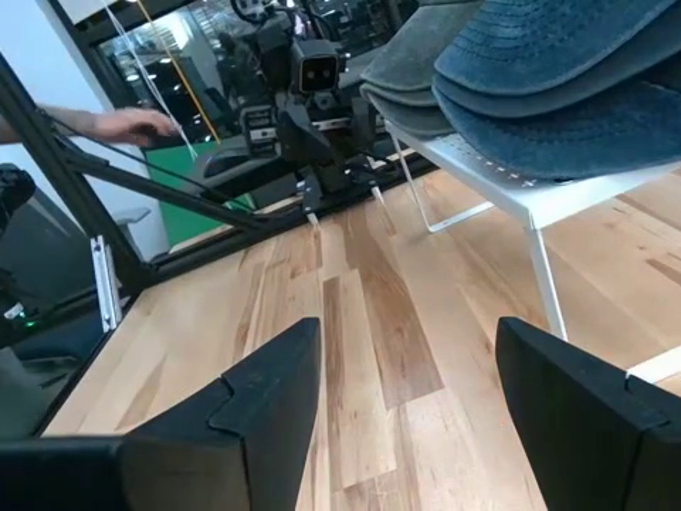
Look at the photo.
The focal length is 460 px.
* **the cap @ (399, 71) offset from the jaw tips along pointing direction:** 29.7 centimetres
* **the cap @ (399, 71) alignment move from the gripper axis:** right by 1.1 centimetres; up by 6.4 centimetres
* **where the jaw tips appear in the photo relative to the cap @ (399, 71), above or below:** below
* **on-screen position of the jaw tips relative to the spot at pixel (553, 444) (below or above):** above
